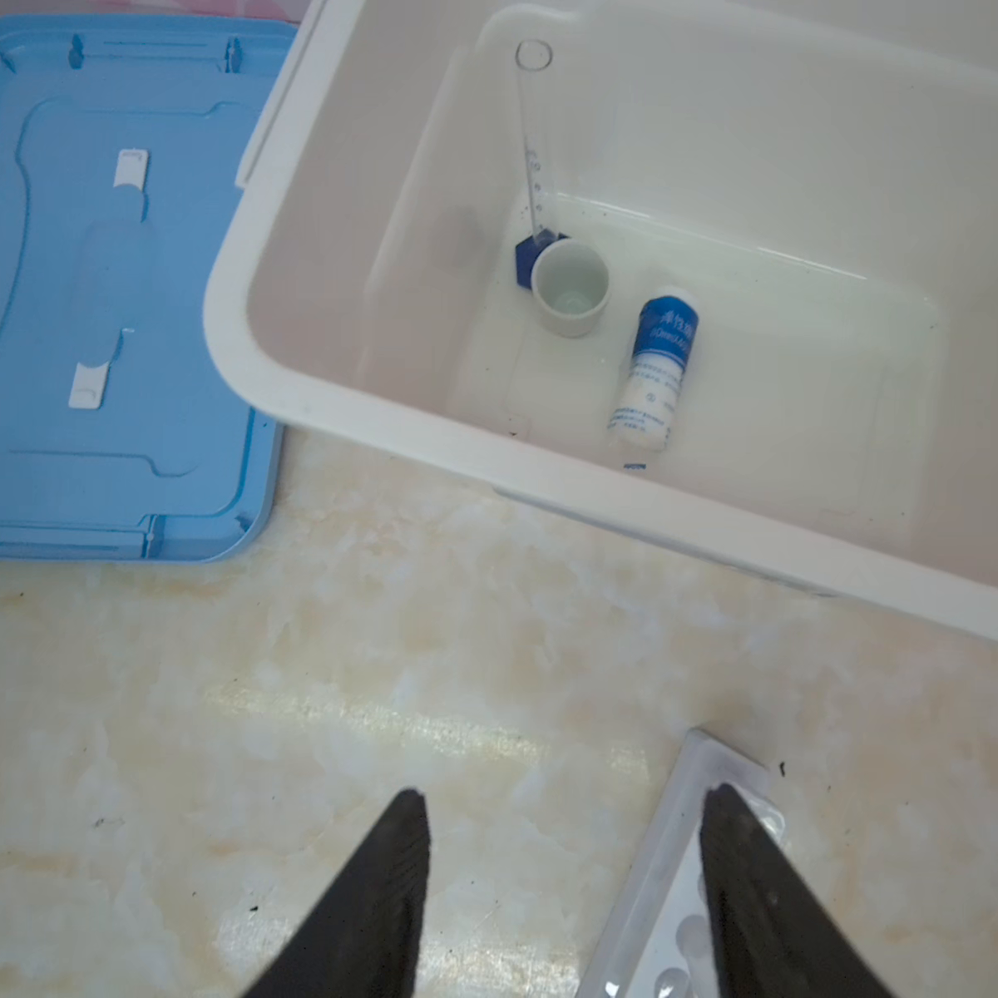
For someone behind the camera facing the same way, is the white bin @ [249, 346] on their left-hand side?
yes
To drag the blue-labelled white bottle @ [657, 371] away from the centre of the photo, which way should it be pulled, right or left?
right
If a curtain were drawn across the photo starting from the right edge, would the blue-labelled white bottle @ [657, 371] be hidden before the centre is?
yes
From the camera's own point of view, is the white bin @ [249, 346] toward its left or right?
left
